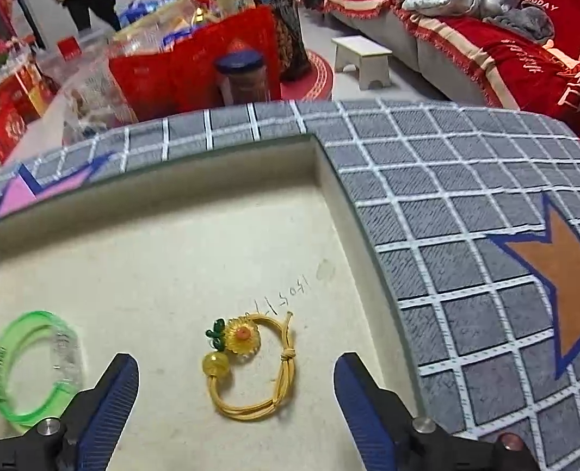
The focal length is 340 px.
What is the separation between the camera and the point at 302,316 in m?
0.173

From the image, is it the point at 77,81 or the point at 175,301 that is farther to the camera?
the point at 77,81

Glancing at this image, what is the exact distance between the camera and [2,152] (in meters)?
1.449

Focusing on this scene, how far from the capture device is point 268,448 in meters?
0.129

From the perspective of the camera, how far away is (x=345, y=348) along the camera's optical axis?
161 millimetres

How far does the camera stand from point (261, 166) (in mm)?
229

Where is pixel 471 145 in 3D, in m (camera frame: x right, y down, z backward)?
(0.171, -0.086, -0.272)

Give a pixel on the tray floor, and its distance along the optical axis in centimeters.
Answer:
[157,272], 19.5 centimeters

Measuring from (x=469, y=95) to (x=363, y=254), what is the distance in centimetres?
111.8

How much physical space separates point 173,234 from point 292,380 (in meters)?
0.125

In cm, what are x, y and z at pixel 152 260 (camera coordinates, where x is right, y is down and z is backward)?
(-8.8, 1.5, -20.2)

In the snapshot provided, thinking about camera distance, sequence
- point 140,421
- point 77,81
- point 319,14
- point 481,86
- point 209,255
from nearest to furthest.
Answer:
point 140,421 → point 209,255 → point 77,81 → point 481,86 → point 319,14

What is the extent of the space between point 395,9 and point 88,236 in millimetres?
1529

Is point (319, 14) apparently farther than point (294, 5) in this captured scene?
Yes

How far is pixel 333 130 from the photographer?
0.287m

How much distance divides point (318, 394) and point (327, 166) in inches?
5.20

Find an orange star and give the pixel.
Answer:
(571, 283)

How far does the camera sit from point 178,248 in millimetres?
207

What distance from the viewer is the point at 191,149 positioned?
289 millimetres
